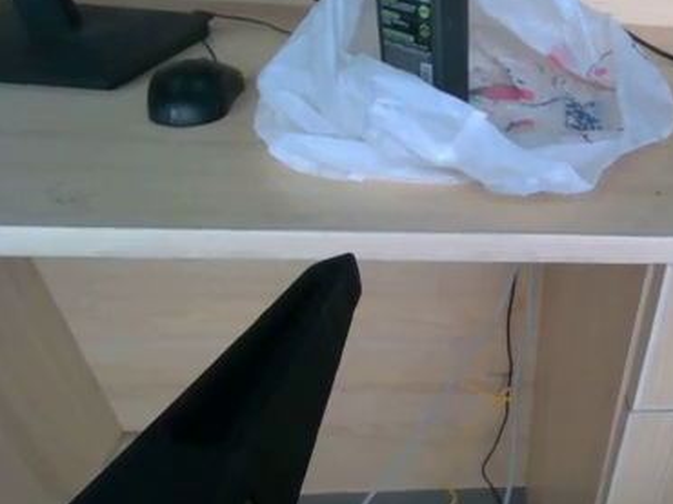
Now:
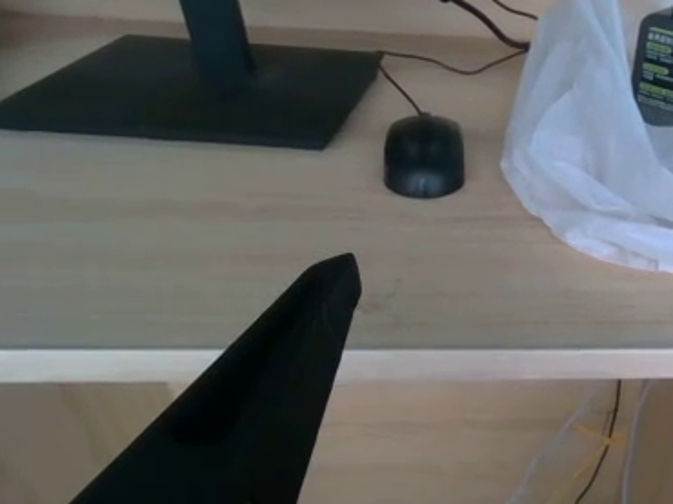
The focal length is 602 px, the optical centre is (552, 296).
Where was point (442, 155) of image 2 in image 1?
[207, 92]
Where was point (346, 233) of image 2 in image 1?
[88, 150]
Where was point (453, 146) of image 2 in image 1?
[223, 86]
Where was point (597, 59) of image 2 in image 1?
[322, 2]
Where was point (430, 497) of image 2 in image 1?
[345, 459]
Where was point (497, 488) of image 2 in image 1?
[409, 451]
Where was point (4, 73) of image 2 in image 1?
out of view
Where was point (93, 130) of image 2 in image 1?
out of view
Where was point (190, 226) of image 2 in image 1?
out of view
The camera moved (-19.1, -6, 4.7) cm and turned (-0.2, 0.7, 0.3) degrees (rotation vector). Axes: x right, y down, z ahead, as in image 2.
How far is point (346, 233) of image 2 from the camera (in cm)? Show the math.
Same point in image 1: (88, 150)
Lens distortion: small
Corrected for the turn = (88, 150) rotated by (0.2, -0.7, -0.3) degrees = (75, 149)
Shift in x = 75 - 346 = -271 px
Pixels from centre = 75 - 552 = -477 px
Depth = (focal length × move right - pixels from centre × move ahead) / shift = (602 × (-19.1) - (-477) × 4.7) / (-271) = (-11498.2 - (-2241.9)) / (-271) = -9256.3 / (-271) = 34.2 cm
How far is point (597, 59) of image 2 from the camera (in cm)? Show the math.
Same point in image 1: (322, 2)
Lens distortion: small
Corrected for the turn = (322, 2) rotated by (0.2, -0.7, -0.3) degrees = (312, -1)
Shift in x = 312 - 597 = -285 px
Pixels from centre = 312 - 552 = -240 px
Depth = (focal length × move right - pixels from centre × move ahead) / shift = (602 × (-19.1) - (-240) × 4.7) / (-285) = (-11498.2 - (-1128)) / (-285) = -10370.2 / (-285) = 36.4 cm
